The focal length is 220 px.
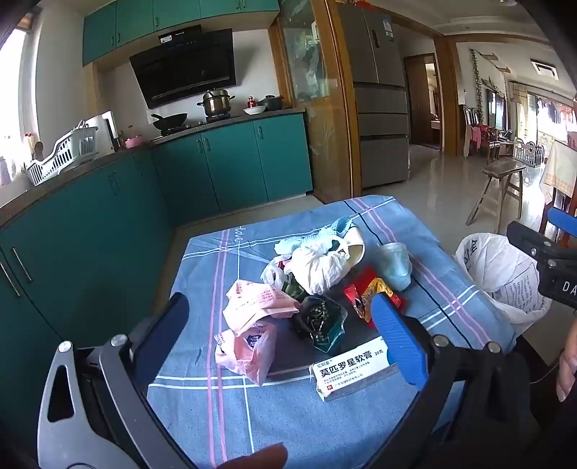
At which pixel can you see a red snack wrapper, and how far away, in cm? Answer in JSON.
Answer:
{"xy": [368, 292], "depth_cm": 26.2}

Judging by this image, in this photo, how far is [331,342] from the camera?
0.220 meters

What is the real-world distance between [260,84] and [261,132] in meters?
0.750

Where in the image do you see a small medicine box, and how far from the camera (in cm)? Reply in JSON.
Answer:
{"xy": [353, 364], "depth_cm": 19.8}

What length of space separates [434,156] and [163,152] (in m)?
3.839

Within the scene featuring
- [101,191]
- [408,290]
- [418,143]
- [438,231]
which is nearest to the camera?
[408,290]

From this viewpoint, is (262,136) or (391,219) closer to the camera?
(391,219)

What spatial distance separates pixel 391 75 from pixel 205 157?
6.019 ft

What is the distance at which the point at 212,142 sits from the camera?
1576mm

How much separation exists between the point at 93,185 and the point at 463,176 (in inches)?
134.82

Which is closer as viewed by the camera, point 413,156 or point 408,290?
point 408,290

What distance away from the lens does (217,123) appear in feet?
4.978

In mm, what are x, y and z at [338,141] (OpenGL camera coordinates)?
(384, 588, -1324)

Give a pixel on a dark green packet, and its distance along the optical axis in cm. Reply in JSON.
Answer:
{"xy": [321, 321], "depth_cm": 23.5}

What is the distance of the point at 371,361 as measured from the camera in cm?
19.6

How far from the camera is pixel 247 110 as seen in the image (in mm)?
1595

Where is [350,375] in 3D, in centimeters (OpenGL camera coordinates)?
(7.4, -15.0, -18.8)

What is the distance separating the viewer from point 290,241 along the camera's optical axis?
0.354 m

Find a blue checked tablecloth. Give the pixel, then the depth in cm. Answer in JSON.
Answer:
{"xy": [224, 408], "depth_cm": 18.8}

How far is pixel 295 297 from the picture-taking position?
0.929ft

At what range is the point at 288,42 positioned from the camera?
56.99 inches
